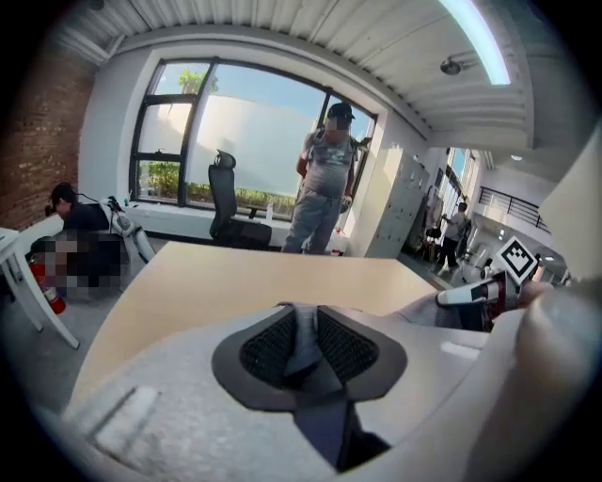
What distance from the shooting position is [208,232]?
5.365 ft

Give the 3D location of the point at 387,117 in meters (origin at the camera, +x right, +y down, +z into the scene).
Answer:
(1.295, -1.859, 1.614)

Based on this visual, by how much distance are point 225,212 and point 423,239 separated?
3.561 meters

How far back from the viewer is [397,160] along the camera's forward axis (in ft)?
4.936

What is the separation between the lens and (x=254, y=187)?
187.9 cm

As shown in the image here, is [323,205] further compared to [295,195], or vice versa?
[295,195]

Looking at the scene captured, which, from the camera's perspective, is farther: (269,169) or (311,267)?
(269,169)

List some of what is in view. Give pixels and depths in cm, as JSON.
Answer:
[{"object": "person", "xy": [324, 179], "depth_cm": 100.8}, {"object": "office chair", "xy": [226, 203], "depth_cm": 118.9}]

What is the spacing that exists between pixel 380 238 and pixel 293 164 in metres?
1.641

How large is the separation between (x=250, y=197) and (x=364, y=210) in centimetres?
169.0

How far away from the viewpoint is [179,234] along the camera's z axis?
1503 mm

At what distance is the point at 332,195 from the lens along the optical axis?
1061 millimetres

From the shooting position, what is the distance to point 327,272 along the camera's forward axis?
450mm

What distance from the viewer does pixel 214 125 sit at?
1370mm

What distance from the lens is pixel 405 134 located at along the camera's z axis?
70.87 inches

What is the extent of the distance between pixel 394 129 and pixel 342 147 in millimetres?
1751

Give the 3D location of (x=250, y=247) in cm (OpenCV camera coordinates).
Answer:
(-50.0, 9.7, 129.3)

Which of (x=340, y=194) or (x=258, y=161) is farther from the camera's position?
(x=258, y=161)
